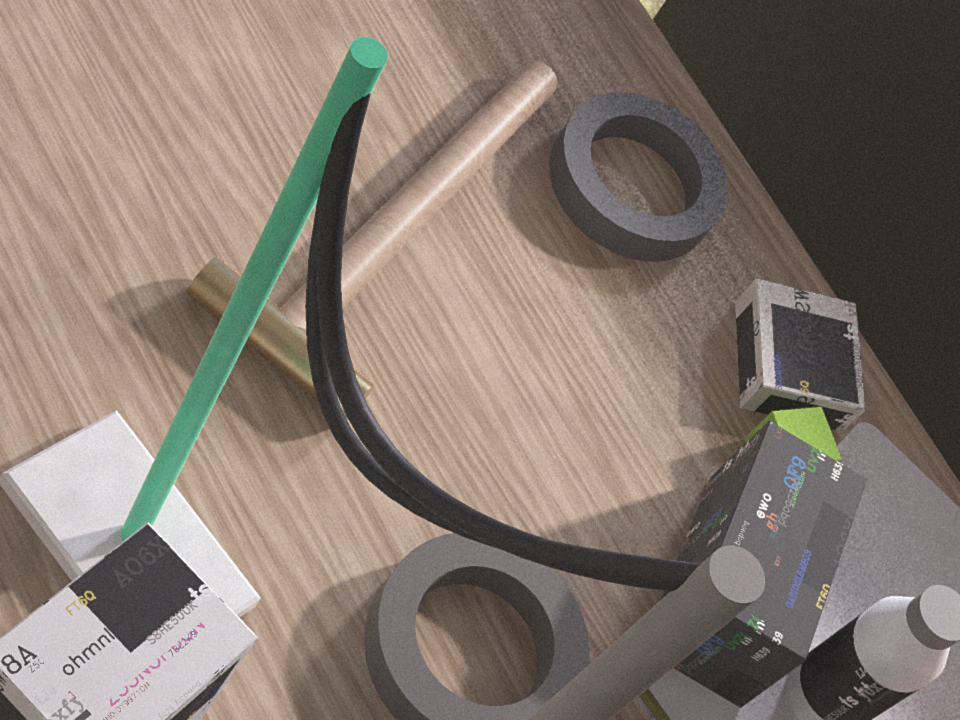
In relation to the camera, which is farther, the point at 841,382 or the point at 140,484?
the point at 841,382

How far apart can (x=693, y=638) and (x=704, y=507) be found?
44.0cm

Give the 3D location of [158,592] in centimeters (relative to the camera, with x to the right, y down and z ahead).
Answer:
(-12.9, 9.4, 74.7)

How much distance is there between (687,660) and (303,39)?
441 millimetres

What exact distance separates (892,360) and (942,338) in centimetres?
6.8

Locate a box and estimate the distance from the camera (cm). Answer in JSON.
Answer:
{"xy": [792, 545], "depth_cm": 98.1}

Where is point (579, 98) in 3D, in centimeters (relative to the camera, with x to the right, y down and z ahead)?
(6.4, -16.8, 119.1)

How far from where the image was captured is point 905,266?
5.339 feet

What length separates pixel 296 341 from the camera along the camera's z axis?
3.250 feet

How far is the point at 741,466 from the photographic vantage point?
1019 millimetres

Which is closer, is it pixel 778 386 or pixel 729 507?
pixel 729 507

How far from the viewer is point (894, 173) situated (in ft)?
5.269

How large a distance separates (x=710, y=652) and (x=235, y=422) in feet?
0.913

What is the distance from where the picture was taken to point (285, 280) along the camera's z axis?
40.94 inches

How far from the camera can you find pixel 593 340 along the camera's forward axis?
1.097m

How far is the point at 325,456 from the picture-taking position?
993mm

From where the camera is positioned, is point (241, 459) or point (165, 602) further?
point (241, 459)

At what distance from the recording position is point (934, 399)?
1.645 metres
